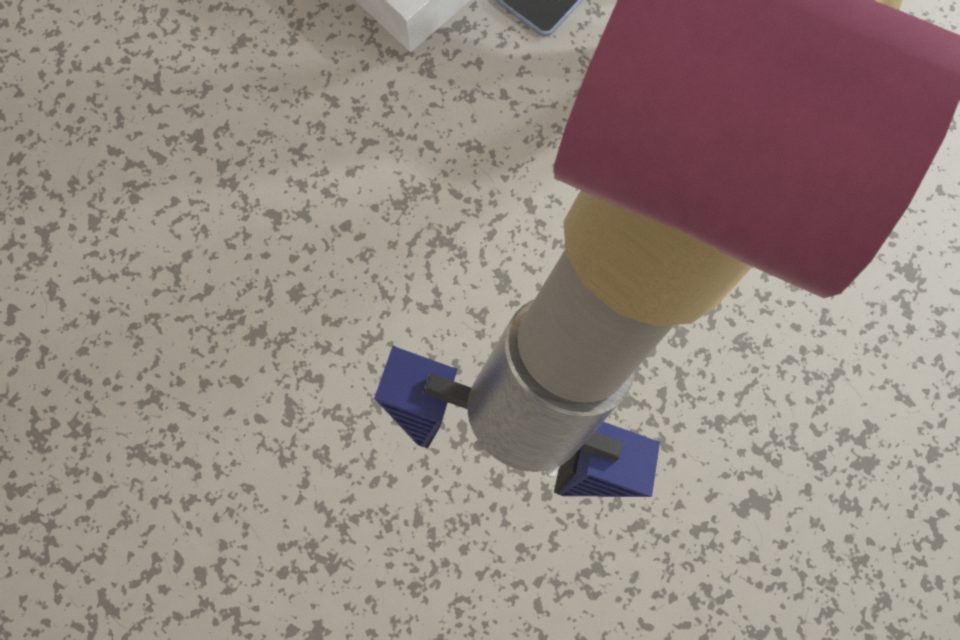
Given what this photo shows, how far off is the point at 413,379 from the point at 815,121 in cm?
24.5

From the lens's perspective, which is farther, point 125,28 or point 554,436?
point 125,28

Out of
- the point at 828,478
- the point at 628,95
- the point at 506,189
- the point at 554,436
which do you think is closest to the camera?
the point at 628,95

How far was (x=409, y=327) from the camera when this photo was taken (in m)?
0.882

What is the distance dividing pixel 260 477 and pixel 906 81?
2.330 ft

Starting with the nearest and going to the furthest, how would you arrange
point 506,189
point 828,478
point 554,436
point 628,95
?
1. point 628,95
2. point 554,436
3. point 828,478
4. point 506,189

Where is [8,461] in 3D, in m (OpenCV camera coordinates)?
(-0.413, 0.124, 0.852)

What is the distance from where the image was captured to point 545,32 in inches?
37.25

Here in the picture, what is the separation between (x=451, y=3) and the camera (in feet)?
3.069

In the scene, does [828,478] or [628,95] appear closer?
[628,95]

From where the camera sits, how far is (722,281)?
297 mm

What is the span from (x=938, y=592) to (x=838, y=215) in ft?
2.326

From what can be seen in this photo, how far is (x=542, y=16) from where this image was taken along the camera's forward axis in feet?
3.115

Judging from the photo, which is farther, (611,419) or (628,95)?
(611,419)

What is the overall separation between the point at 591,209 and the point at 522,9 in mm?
704

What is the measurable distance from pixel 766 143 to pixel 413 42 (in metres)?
0.746

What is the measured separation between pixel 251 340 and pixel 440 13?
360 mm

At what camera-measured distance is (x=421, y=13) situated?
90.4 centimetres

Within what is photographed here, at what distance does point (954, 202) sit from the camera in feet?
2.996

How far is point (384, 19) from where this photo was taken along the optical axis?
3.070 ft

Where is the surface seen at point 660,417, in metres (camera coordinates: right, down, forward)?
(0.160, 0.087, 0.863)

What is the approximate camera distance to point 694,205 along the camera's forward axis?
25.6cm

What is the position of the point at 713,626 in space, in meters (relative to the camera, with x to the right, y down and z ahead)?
(0.197, 0.259, 0.821)
